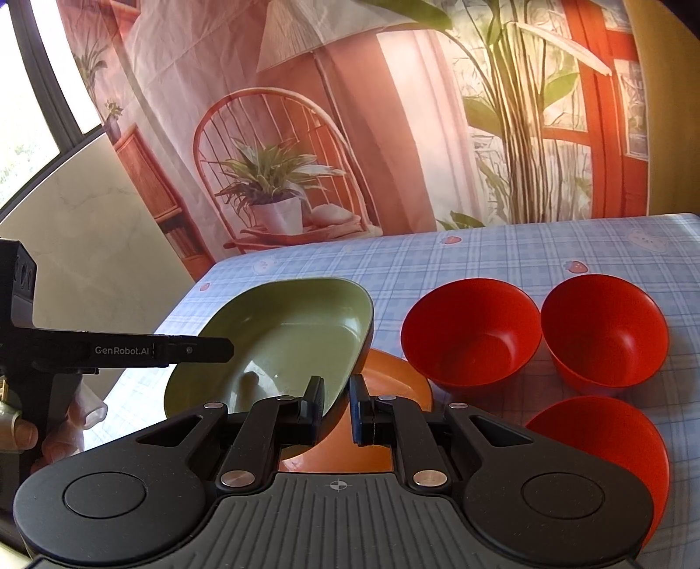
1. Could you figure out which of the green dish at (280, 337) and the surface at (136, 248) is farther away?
the surface at (136, 248)
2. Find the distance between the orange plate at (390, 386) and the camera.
~268 mm
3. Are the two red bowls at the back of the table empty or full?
Empty
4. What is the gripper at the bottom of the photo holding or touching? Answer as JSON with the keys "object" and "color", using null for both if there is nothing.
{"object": "dish", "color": "green"}
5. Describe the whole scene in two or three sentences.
A dark gripper reaches over a table with a blue plaid cloth, where a green dish is tilted above an orange plate and three red bowls sit to the right. Another gripper, held by a hand, comes in from the left. Behind the table hangs a printed backdrop showing a chair, potted plants and a lamp.
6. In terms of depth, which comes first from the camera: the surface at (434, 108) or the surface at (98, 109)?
the surface at (434, 108)
